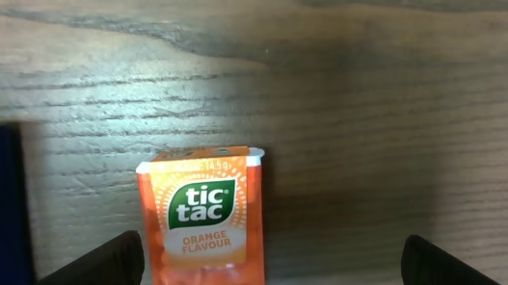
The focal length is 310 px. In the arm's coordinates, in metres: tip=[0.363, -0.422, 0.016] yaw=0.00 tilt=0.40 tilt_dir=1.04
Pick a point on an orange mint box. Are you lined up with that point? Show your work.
Orange mint box: pixel (200, 190)
Where the gripper would land: (266, 252)
Error right in the picture: about -0.020 m
Error up in the picture: about 0.021 m
Picture right, in the arm's axes = (cos(yaw), sin(yaw)) = (cos(0.00), sin(0.00)) = (1.000, 0.000)
Picture up, in the arm's axes = (-sin(yaw), cos(yaw)) = (0.000, 1.000)
Move = error right * picture right + error up * picture up = -0.020 * (1.000, 0.000) + 0.021 * (0.000, 1.000) = (-0.020, 0.021) m
New position = tip + move = (0.363, -0.422) + (-0.020, 0.021) = (0.343, -0.401) m
Distance to move = sqrt((-0.020)^2 + 0.021^2) = 0.029 m
Lined up (within 0.02 m)? 0.029 >= 0.02, so no
